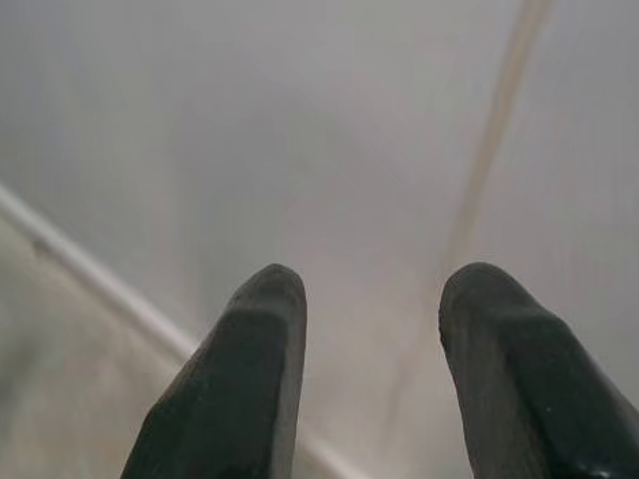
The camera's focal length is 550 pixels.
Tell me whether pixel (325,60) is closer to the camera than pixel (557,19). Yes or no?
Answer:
No
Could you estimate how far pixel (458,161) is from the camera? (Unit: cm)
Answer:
Roughly 23.9 cm
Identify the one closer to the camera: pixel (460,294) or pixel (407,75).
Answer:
Pixel (460,294)
